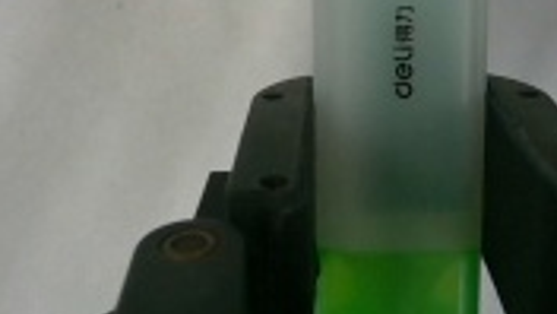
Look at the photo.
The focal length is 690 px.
What is the depth value of the highlighter near (397, 71)? Reply in plain English.
=> The camera sees the highlighter near (397, 71) at a depth of 7.9 cm.
Please estimate how far the highlighter near (397, 71) lies from point (42, 182). Reply in plain English.
=> As the crow flies, the highlighter near (397, 71) to point (42, 182) is 11.6 cm.
How far away from the viewer does point (349, 14) sit? Reply in plain English.
=> The distance from the camera to point (349, 14) is 7.8 cm.
Please tell me the depth of point (299, 1) as seen from the camera. Reply in plain English.
=> The camera sees point (299, 1) at a depth of 16.8 cm.
